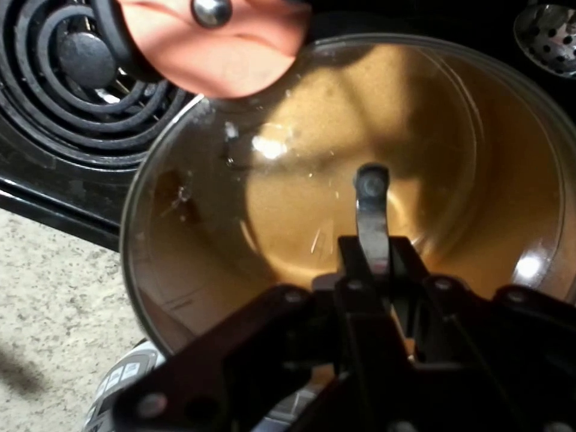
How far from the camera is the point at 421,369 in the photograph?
9.4cm

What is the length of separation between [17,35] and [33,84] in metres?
0.030

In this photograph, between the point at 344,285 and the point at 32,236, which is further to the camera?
the point at 32,236

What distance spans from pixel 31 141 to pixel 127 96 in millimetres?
84

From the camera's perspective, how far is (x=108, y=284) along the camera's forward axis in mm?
449

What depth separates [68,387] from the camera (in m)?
0.528

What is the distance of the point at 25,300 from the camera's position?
46.0cm

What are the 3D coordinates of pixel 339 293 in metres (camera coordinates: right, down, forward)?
(0.015, 0.022, 0.124)

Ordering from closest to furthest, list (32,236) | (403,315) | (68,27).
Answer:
1. (403,315)
2. (68,27)
3. (32,236)

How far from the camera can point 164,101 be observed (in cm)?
30.4

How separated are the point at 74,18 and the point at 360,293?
26.4cm

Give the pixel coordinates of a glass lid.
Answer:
[318, 120]

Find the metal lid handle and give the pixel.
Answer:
(372, 206)

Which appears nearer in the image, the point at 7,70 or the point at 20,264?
the point at 7,70

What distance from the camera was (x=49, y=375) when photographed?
0.517m

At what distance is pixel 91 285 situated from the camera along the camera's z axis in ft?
1.479

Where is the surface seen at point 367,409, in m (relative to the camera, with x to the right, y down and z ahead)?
(0.014, 0.033, 0.075)

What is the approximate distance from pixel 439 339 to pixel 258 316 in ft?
0.152

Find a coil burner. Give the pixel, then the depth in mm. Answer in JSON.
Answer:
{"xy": [83, 60], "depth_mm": 290}

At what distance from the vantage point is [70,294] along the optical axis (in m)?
0.456
